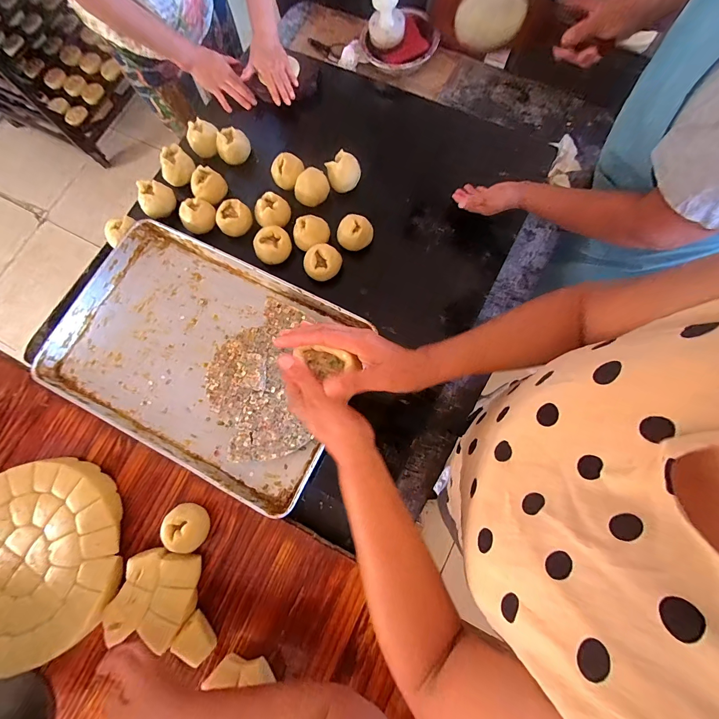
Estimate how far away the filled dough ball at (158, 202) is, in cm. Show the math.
Edges: (137, 200), (176, 200)
Physical size ≈ 9.0 cm
Apparent size = 176 − 137 = 39 px
Focal length ≈ 330 px
Depth = focal length × physical size / apparent size = 330 × 9.0 / 39 = 76.2 cm
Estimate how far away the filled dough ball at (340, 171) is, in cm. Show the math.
Edges: (327, 161), (352, 190)
Physical size ≈ 8.6 cm
Apparent size = √((352 − 327)² + (190 − 161)²) = 38 px
Depth = focal length × physical size / apparent size = 330 × 8.6 / 38 = 74.7 cm
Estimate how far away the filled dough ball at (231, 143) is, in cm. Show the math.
Edges: (232, 126), (232, 165)
Physical size ≈ 9.4 cm
Apparent size = 165 − 126 = 39 px
Depth = focal length × physical size / apparent size = 330 × 9.4 / 39 = 79.5 cm
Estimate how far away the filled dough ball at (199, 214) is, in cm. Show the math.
Edges: (178, 215), (215, 215)
Physical size ≈ 8.4 cm
Apparent size = 215 − 178 = 37 px
Depth = focal length × physical size / apparent size = 330 × 8.4 / 37 = 74.9 cm
